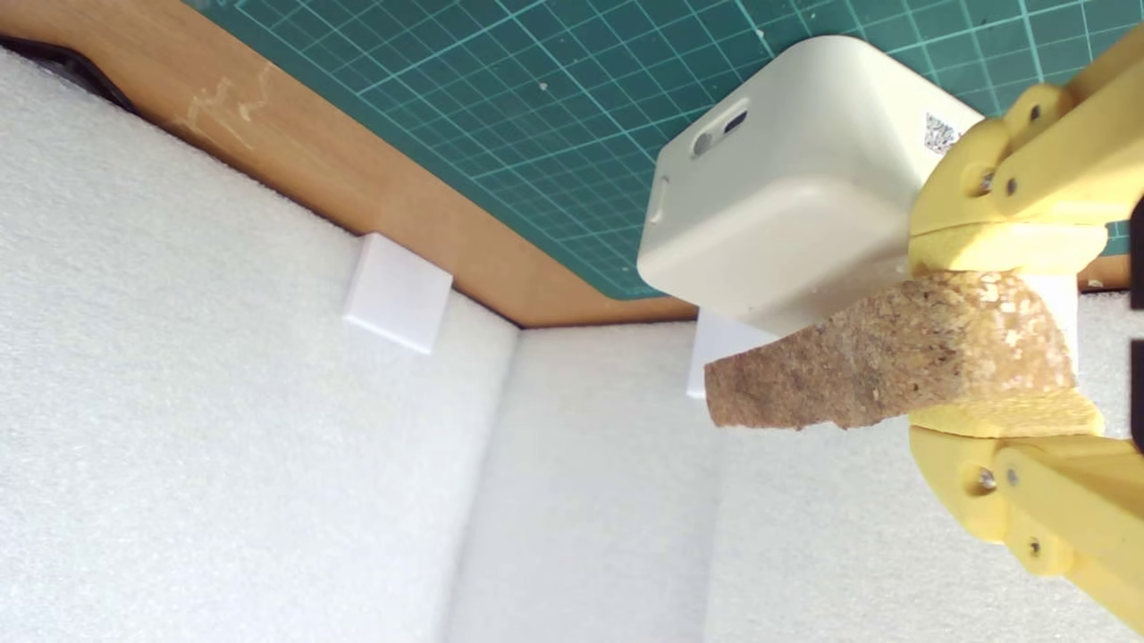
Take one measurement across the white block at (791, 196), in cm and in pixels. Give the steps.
True size ≈ 11.9 cm
Opposite edges: (718, 314), (883, 52)
Size in the image = sqrt((883 - 718)^2 + (314 - 52)^2) = 310 px
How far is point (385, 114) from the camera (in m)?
0.326
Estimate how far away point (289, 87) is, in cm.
32.7
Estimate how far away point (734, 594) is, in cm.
39.4
